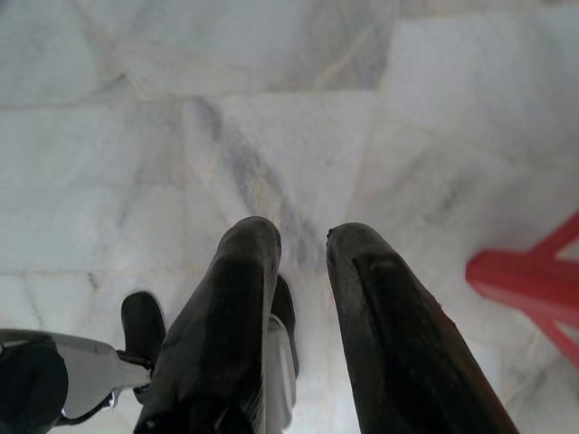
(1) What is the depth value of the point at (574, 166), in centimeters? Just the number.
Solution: 60.1
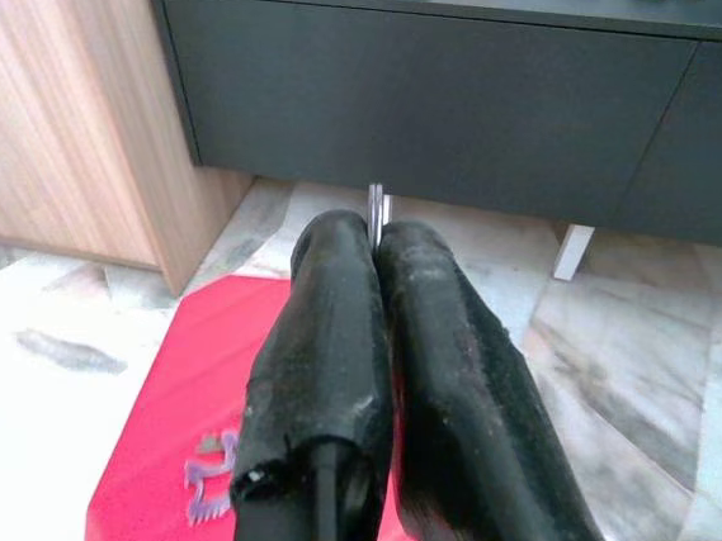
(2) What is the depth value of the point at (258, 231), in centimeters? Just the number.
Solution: 114.7
